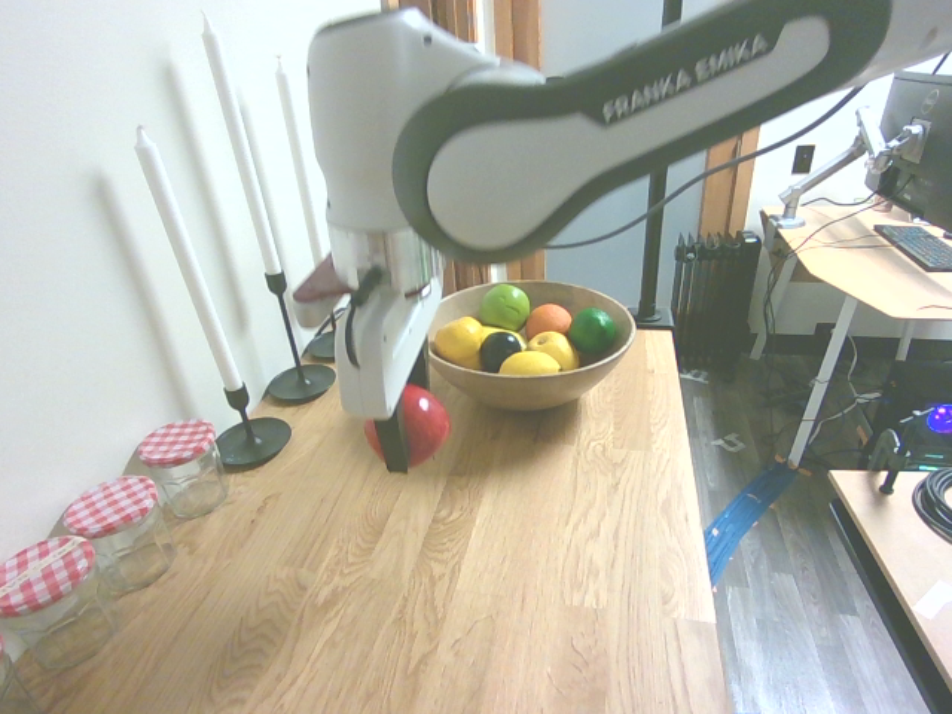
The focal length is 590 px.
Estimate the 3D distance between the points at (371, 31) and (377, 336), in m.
0.187
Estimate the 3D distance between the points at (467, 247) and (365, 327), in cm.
11.3
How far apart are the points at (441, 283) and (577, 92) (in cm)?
30.1
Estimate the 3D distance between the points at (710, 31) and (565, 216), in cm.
10.7
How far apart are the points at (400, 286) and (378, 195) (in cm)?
6.8
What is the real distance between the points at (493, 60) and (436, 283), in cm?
22.0
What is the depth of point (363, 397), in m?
0.417
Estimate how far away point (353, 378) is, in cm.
41.1
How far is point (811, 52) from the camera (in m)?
0.283
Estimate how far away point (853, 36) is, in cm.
28.0
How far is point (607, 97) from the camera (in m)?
0.286
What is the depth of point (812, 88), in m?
0.291
